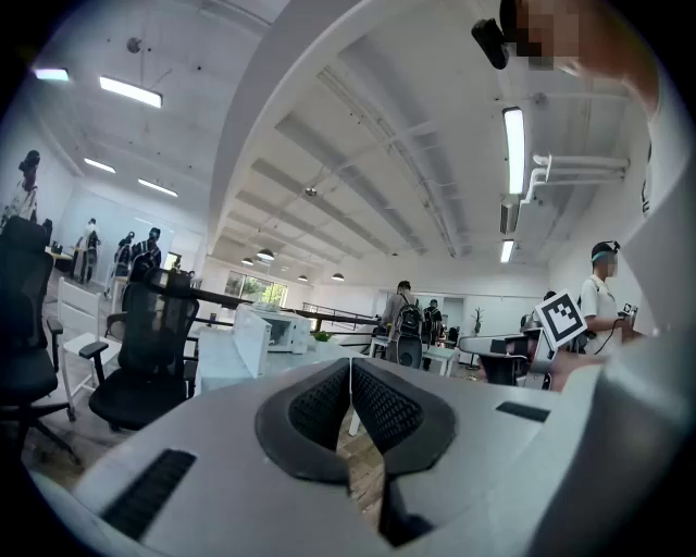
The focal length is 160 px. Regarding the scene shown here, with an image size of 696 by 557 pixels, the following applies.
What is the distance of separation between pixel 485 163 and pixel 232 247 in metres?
8.246

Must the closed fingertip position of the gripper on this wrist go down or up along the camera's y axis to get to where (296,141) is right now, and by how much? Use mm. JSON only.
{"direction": "up", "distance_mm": 2238}

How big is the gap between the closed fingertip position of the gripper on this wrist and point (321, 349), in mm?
1241

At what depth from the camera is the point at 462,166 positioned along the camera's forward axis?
205.1 centimetres

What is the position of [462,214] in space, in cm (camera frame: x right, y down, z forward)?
(258.5, -142.6, 321.6)

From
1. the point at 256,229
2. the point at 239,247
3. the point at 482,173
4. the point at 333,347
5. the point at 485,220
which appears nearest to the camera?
the point at 333,347

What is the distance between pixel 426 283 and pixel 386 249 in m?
2.049

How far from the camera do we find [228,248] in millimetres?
5954

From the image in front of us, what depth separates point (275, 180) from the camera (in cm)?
329.4

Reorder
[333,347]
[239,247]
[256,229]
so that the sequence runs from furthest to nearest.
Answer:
[239,247], [256,229], [333,347]

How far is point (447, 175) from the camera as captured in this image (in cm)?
232.1

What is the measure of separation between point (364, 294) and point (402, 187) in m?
4.430

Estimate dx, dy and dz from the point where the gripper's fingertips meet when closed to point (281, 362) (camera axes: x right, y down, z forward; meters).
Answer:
(-0.405, 0.444, 0.738)

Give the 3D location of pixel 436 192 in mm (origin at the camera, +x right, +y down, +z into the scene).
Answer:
(1610, -1582, 2659)

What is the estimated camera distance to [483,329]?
13.689ft

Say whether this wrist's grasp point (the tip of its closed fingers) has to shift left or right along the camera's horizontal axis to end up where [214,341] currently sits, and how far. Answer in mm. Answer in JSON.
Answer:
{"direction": "left", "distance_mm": 836}

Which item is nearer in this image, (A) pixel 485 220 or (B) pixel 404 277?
(A) pixel 485 220

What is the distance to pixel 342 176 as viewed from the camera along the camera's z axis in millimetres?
2914

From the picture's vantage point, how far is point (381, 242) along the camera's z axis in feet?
20.158

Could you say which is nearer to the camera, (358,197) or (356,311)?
(358,197)

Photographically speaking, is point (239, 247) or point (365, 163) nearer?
point (365, 163)

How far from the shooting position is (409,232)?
4883mm

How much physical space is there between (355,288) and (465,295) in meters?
4.182

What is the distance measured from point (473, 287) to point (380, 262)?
12.181 ft

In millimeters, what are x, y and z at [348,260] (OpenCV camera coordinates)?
(-66, -768, 7649)

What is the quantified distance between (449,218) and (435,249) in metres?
2.479

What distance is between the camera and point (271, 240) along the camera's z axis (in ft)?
20.704
